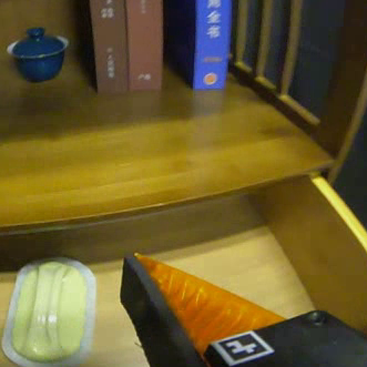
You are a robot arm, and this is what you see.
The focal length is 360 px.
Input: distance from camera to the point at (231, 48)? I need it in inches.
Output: Roughly 17.4 in.
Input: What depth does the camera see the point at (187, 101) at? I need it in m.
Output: 0.391 m or so.
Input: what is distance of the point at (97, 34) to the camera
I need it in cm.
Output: Its depth is about 33.7 cm.
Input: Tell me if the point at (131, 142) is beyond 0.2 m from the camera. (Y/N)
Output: Y
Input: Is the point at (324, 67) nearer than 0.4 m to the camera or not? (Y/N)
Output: N
